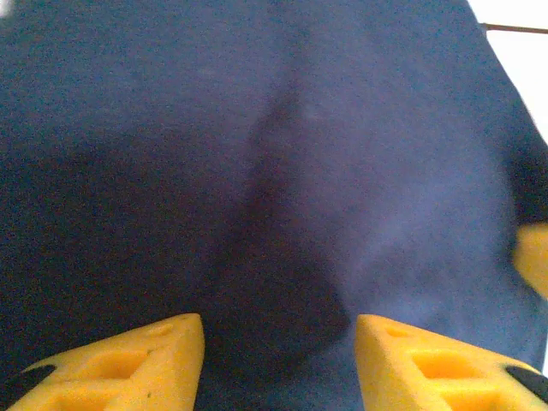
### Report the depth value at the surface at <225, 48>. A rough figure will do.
10 cm

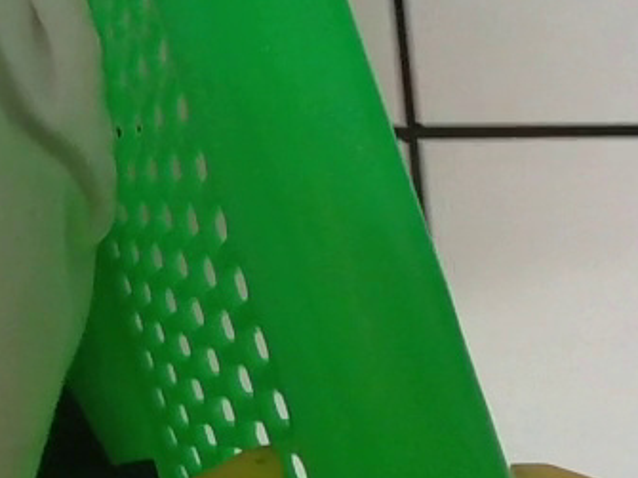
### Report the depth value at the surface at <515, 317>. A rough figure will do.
18 cm

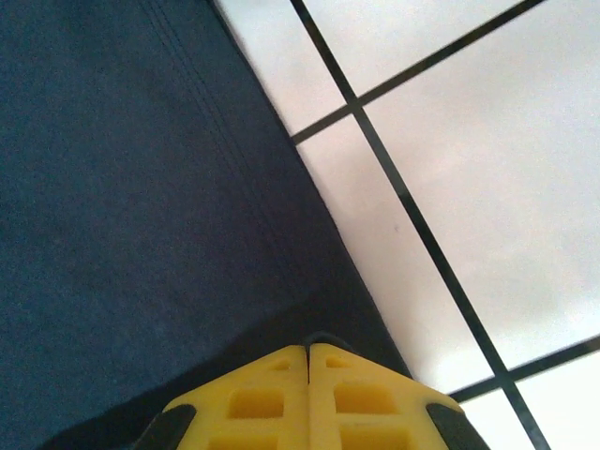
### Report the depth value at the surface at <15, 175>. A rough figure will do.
17 cm

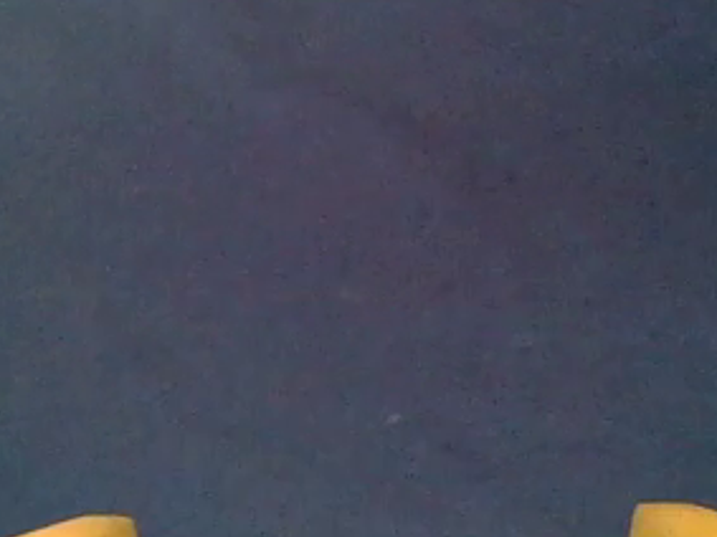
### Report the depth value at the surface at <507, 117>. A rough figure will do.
34 cm

